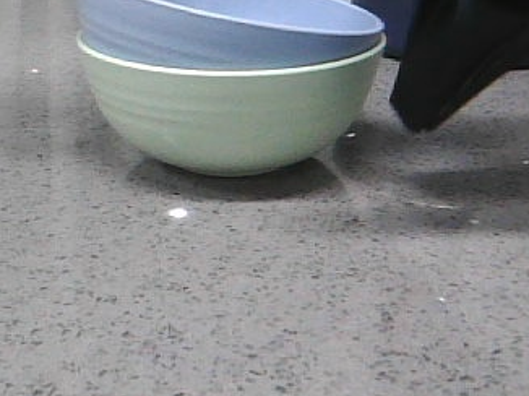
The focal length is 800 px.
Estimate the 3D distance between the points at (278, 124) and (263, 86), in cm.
1.8
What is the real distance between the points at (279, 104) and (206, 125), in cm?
2.9
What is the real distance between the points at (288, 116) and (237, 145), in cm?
2.2
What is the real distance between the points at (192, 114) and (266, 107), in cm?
2.8
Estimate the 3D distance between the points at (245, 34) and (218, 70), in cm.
1.7
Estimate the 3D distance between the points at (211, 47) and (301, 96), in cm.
3.9
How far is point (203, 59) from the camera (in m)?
0.289
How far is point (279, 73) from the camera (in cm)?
29.2
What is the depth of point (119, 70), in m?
0.305
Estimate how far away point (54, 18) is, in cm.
76.7
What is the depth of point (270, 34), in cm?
28.4
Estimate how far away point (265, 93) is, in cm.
29.4
